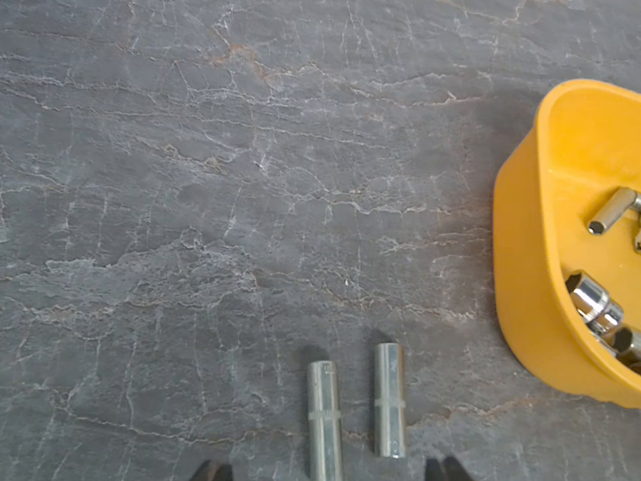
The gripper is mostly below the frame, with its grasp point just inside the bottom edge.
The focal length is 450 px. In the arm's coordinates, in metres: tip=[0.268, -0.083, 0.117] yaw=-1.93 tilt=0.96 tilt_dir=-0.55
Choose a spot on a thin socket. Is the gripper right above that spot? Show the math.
Thin socket: at (325, 393)
Where the gripper would land: (259, 470)
Gap right in the image ≈ 0.026 m
Gap up in the image ≈ 0.029 m
Image right, in the arm's axes = (cos(yaw), sin(yaw)) = (cos(-1.93), sin(-1.93)) = (-0.352, -0.936)
Image up, in the arm's axes = (-sin(yaw), cos(yaw)) = (0.936, -0.352)
Move = gap right · image right + gap up · image up = 0.026 · (-0.352, -0.936) + 0.029 · (0.936, -0.352) = (0.018, -0.035) m
New position = tip + move = (0.268, -0.083) + (0.018, -0.035) = (0.286, -0.118) m
Distance to move = √(0.018² + (-0.035)²) = 0.039 m
Lined up (within 0.02 m)? 0.039 ≥ 0.02, so no
